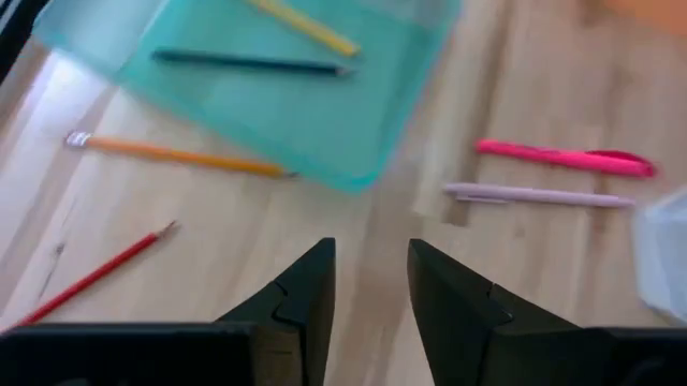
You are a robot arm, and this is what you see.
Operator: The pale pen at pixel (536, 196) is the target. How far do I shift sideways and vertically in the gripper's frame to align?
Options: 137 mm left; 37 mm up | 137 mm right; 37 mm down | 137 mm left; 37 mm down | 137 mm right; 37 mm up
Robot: 137 mm right; 37 mm down
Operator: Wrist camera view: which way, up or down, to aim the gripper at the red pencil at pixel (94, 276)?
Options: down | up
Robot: down
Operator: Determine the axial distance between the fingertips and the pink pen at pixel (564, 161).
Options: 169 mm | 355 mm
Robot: 169 mm
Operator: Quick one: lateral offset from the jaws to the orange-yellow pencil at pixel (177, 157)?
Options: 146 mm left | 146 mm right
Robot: 146 mm left
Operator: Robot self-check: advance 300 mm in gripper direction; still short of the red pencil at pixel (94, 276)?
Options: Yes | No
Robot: No
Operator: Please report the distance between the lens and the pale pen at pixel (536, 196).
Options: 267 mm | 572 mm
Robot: 267 mm
